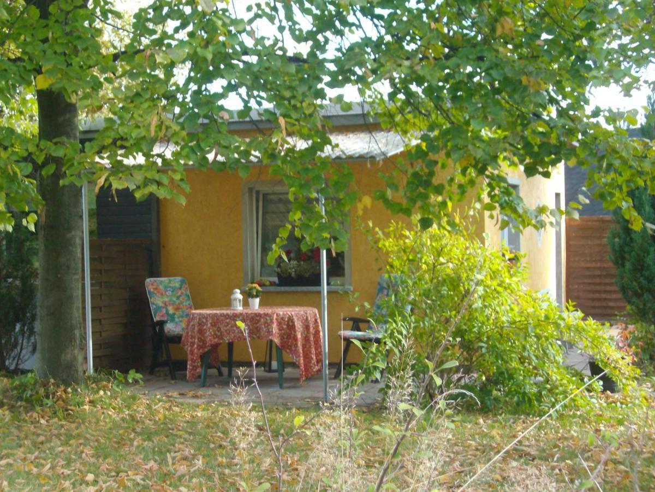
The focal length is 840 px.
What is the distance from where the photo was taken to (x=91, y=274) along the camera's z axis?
10109 mm

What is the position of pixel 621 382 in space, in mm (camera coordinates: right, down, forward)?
(2497, 1157, 7117)

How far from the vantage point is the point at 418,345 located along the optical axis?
757cm

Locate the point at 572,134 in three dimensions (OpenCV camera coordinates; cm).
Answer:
(146, -66, 501)

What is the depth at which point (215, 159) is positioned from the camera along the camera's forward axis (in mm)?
5051

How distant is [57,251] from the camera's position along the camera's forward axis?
7.22 meters

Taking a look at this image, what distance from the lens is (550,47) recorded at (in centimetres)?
507

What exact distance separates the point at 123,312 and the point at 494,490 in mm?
6856

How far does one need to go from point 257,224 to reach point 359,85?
5652mm

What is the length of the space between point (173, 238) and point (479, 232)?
4023 millimetres

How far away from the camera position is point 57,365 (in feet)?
24.1

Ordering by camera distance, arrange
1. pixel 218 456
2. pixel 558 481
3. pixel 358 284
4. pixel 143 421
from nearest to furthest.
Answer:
pixel 558 481
pixel 218 456
pixel 143 421
pixel 358 284

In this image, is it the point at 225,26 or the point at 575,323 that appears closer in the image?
the point at 225,26

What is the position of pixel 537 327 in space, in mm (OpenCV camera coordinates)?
(1787, 688, 7113)

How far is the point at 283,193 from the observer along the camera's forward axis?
1093 cm

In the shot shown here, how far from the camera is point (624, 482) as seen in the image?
489 centimetres

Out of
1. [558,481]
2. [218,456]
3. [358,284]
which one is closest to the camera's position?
[558,481]

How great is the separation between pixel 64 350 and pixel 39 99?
219 centimetres

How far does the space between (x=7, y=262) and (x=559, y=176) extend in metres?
9.17

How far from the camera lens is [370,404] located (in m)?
7.75

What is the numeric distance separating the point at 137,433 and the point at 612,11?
4.55 meters

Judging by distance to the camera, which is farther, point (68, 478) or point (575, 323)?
point (575, 323)
